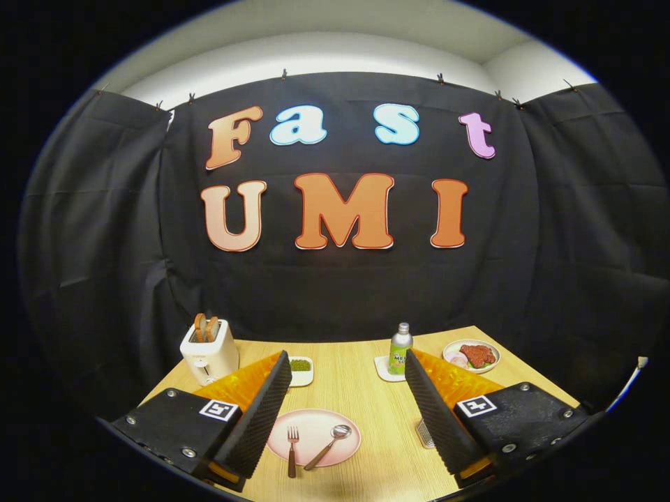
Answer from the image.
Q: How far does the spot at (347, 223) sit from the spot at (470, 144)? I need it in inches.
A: Approximately 25.7 inches.
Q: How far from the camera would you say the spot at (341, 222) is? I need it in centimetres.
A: Approximately 78.7 centimetres.
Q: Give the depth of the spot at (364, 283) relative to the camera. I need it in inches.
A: Approximately 32.4 inches.
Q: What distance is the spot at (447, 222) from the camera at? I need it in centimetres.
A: Approximately 78.2 centimetres.
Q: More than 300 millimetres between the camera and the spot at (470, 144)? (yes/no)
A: Yes.
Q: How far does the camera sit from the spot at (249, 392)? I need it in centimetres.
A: Approximately 8.5 centimetres.
